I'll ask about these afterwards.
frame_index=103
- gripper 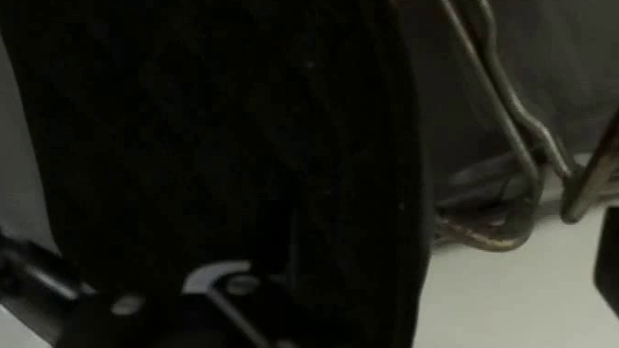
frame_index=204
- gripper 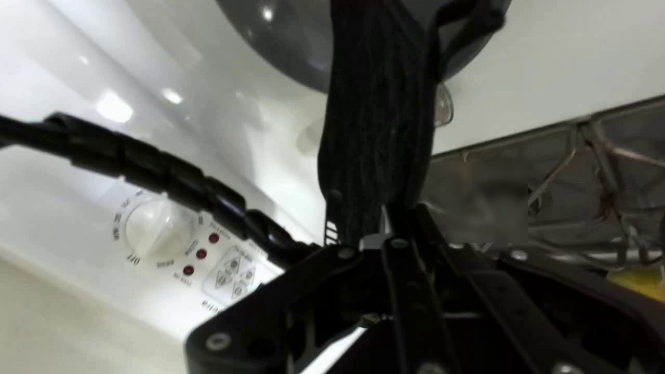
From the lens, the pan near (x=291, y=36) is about 277 millimeters away.
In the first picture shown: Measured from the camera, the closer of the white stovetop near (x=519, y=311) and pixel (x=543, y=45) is pixel (x=543, y=45).
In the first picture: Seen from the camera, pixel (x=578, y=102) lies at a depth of 234 millimeters.
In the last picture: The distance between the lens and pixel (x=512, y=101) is 348 millimeters.
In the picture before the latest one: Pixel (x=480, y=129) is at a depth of 245 millimeters.
